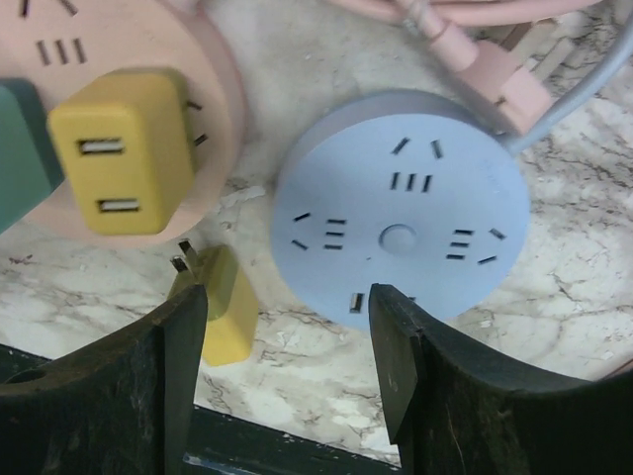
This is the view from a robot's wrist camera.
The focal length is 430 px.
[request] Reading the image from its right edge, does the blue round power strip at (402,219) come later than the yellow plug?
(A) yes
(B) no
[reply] B
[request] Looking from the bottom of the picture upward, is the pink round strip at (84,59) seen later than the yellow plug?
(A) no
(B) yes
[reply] B
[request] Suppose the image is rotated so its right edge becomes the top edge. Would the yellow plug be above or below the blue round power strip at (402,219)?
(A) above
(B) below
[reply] B
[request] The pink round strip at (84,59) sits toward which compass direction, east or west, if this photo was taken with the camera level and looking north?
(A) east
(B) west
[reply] B
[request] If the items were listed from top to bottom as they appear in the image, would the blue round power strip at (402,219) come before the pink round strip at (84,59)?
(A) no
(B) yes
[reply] A
